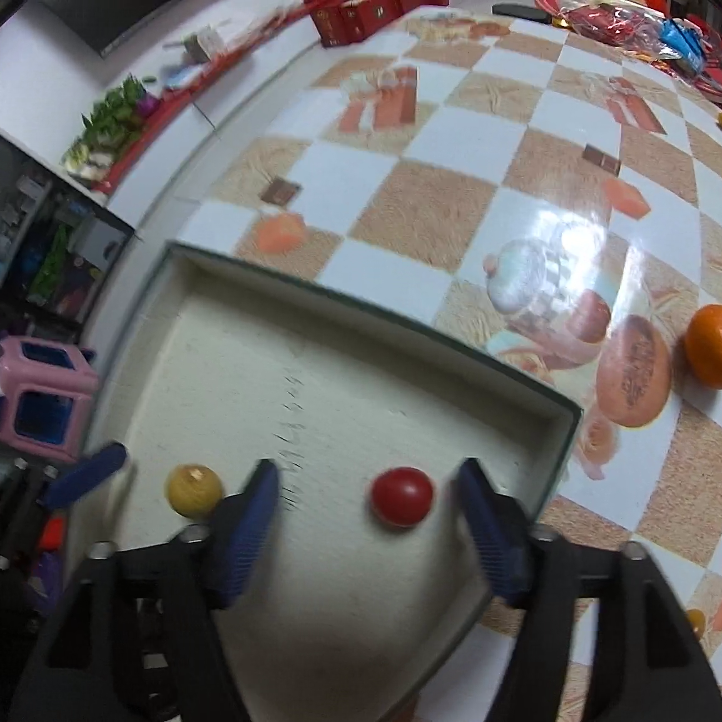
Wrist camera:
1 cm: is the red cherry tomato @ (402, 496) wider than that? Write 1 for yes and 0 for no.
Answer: 1
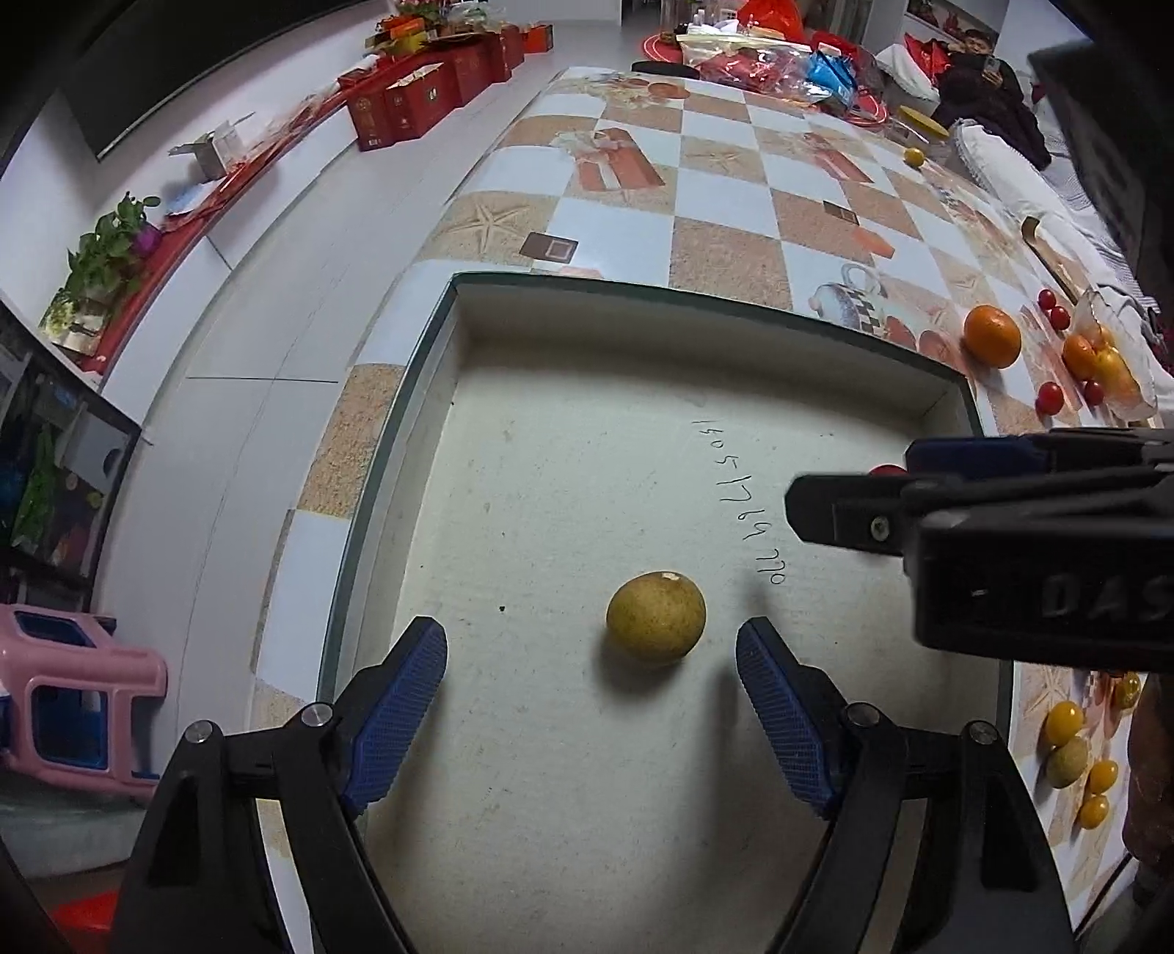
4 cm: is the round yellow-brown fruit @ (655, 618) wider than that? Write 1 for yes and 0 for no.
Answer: 0
